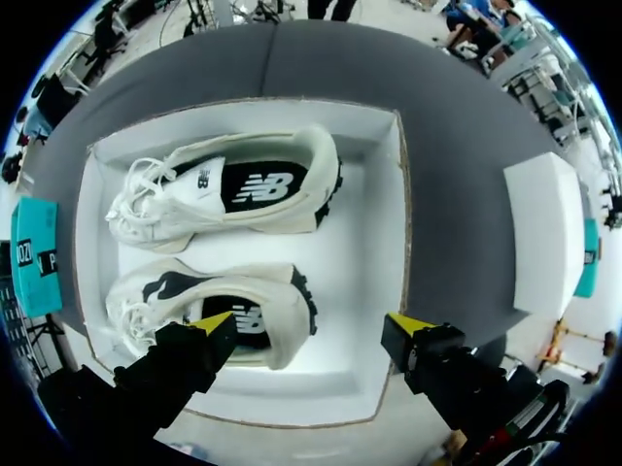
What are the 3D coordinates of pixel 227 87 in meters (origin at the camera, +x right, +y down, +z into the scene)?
(-0.131, -0.233, 0.233)

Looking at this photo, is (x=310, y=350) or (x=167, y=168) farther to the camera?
(x=310, y=350)

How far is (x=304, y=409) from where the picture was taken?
147 mm

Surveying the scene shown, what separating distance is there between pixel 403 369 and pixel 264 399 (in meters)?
0.159

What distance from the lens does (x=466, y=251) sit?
25.7 centimetres

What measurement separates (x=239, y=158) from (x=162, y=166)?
78 mm

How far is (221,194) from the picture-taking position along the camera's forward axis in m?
0.147

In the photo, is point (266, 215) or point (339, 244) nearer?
point (266, 215)

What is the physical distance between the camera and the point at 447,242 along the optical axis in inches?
10.00

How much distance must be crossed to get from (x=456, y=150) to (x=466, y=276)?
208mm

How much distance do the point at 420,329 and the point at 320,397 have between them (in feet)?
0.530

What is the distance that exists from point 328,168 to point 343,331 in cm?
19.5

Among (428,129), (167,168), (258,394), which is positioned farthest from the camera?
(428,129)

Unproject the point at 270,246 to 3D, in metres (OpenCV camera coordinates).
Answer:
(-0.048, 0.008, 0.233)

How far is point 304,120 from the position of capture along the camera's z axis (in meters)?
0.161

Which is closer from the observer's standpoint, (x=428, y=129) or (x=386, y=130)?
(x=386, y=130)

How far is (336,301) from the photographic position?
0.775 feet

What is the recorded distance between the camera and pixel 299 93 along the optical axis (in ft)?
0.790

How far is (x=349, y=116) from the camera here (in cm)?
15.5

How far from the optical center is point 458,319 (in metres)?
0.255

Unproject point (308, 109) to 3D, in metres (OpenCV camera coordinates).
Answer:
(-0.004, -0.108, 0.147)

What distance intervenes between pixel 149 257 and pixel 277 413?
0.250 metres

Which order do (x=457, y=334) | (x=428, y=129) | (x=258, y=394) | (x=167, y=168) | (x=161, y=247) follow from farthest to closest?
(x=428, y=129) → (x=161, y=247) → (x=258, y=394) → (x=167, y=168) → (x=457, y=334)
